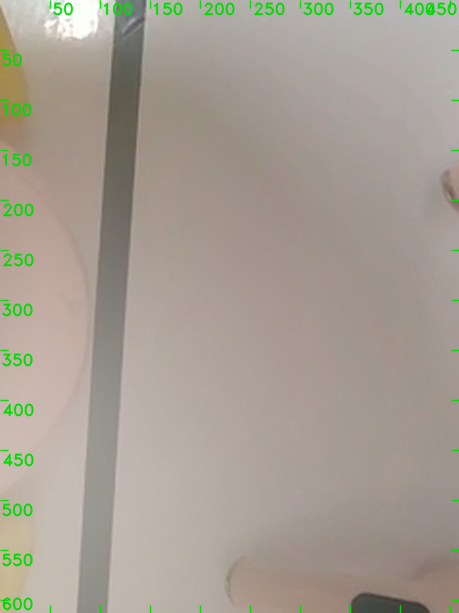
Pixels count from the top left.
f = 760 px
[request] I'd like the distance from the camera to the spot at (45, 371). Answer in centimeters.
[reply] 8
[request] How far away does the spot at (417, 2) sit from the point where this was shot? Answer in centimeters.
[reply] 9
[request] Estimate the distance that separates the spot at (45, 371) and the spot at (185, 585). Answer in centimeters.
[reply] 3
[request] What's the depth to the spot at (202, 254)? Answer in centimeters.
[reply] 9
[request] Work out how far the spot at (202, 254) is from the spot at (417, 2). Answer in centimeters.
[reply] 4
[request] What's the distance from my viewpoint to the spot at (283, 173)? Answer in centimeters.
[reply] 9
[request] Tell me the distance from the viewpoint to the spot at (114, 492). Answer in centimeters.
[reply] 9
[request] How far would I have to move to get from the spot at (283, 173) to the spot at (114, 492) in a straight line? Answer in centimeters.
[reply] 4
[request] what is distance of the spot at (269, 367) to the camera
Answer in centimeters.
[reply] 9
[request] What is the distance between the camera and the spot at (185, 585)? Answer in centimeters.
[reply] 9
